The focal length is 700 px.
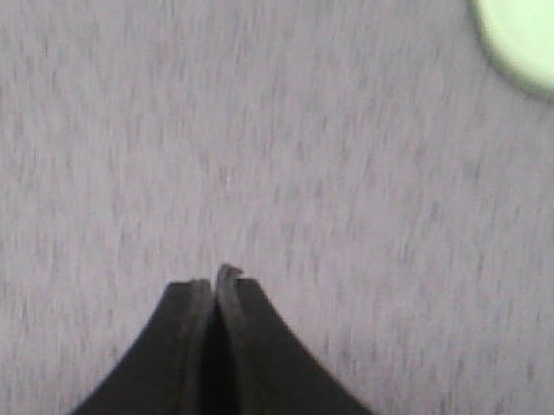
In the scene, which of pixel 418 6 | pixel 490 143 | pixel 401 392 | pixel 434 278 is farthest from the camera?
pixel 418 6

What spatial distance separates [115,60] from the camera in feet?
0.941

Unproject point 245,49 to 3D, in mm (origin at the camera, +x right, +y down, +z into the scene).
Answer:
(-13, -67, 293)

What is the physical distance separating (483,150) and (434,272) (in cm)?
5.7

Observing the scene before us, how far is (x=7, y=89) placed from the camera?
27.6cm

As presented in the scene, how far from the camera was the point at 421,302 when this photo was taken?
0.809 feet

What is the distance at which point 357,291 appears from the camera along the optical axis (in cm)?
24.6

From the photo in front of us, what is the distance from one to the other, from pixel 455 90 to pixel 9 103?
0.181 meters

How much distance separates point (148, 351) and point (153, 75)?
208mm

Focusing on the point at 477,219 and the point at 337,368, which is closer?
the point at 337,368

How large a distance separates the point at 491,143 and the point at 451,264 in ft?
0.184

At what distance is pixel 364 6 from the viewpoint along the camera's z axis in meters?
0.311

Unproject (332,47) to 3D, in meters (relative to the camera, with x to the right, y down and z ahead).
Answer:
(0.024, -0.068, 0.298)

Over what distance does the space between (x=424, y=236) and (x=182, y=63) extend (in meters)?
0.119

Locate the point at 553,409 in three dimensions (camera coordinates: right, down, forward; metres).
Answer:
(0.086, 0.063, 0.235)

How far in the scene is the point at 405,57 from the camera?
299 mm

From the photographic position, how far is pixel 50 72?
0.282 metres

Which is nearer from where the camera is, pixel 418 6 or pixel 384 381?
pixel 384 381

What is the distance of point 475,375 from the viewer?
9.32 inches

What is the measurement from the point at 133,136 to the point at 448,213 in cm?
12.2

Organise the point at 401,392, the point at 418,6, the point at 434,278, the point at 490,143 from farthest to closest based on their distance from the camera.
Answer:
the point at 418,6 > the point at 490,143 > the point at 434,278 > the point at 401,392

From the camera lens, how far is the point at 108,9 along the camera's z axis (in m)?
0.300

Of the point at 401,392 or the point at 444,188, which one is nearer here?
the point at 401,392
